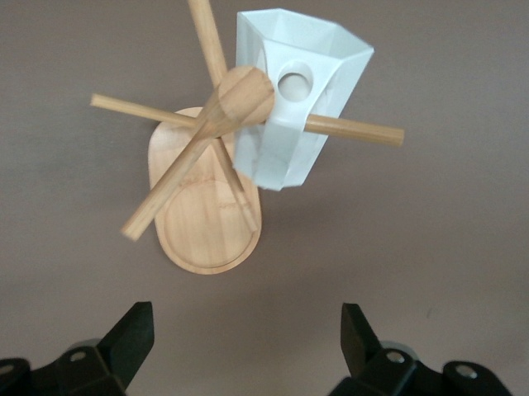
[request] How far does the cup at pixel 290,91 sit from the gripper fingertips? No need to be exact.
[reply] 12 centimeters
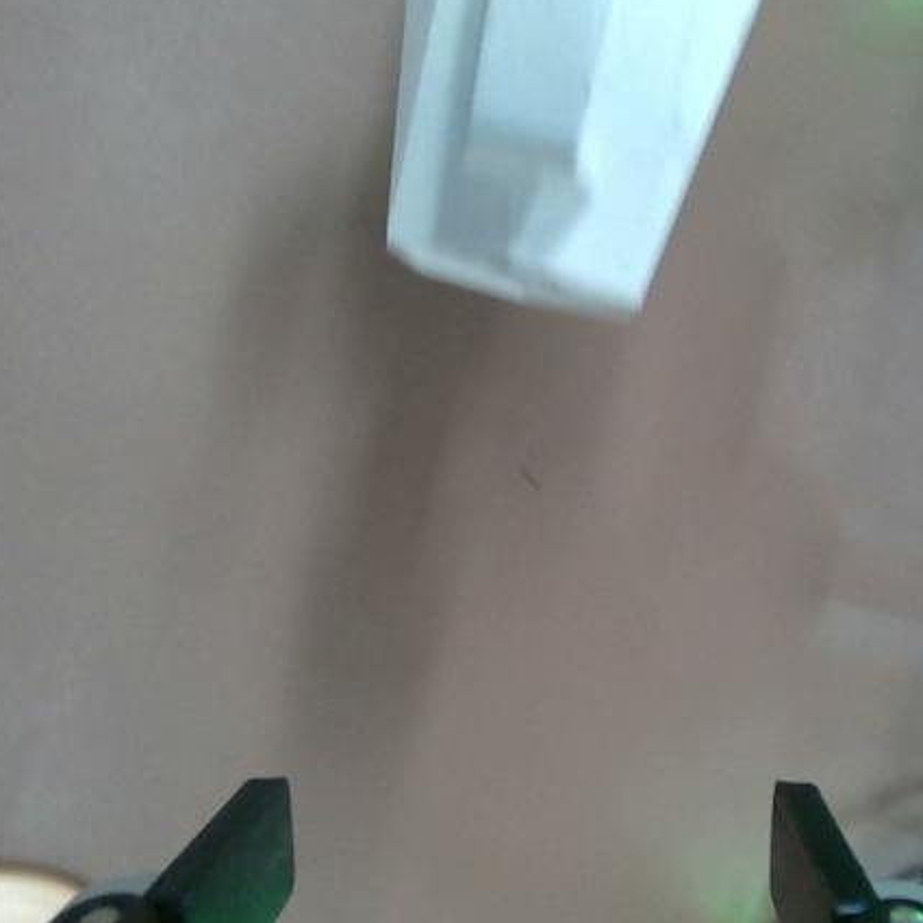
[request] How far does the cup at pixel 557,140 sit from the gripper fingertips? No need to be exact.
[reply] 14 centimeters
